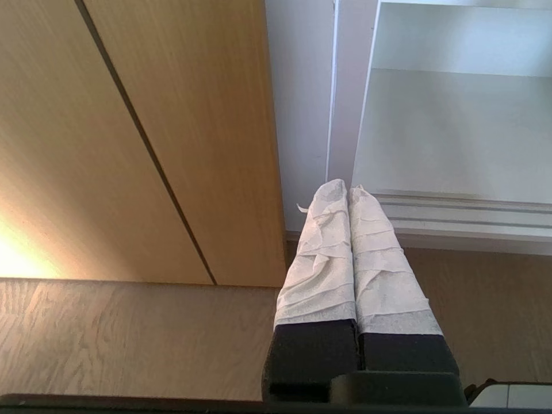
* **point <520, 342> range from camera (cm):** 73.3
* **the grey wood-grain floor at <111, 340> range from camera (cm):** 77.6
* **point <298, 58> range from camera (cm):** 49.3
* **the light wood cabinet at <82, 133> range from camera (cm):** 46.2
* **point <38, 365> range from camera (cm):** 75.8
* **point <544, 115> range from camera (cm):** 101.0
